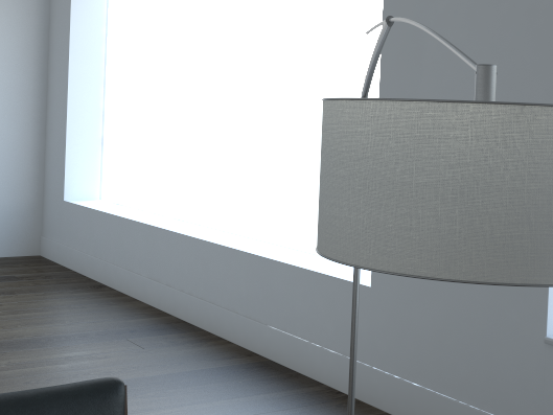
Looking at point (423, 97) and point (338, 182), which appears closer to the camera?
point (338, 182)

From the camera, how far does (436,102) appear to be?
1.03 metres

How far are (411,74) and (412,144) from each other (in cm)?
350

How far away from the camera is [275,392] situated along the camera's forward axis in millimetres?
4938

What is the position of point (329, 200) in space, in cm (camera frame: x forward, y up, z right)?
(116, 1, 7)

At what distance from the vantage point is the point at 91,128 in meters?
8.69

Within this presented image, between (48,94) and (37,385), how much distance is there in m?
4.62

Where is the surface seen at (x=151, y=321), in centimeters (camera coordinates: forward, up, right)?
(649, -78, -86)

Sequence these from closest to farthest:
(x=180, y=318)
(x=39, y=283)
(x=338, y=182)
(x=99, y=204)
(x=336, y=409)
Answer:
(x=338, y=182) → (x=336, y=409) → (x=180, y=318) → (x=39, y=283) → (x=99, y=204)

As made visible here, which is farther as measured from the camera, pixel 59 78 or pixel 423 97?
pixel 59 78

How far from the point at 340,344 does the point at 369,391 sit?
0.34 m

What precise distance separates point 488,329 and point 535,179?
10.4 feet

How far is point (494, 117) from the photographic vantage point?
101cm

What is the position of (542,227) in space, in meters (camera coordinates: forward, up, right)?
(1.02, -0.02, 0.29)

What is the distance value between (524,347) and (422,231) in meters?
3.04

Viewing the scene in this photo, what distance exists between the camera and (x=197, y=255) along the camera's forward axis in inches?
252

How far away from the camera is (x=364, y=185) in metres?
1.09

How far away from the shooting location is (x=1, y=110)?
28.9ft

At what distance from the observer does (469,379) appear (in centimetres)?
418

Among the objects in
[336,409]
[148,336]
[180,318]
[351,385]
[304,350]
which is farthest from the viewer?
[180,318]

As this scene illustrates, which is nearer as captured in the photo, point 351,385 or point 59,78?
point 351,385

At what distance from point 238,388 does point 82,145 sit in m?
4.29

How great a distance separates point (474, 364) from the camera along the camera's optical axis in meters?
4.16
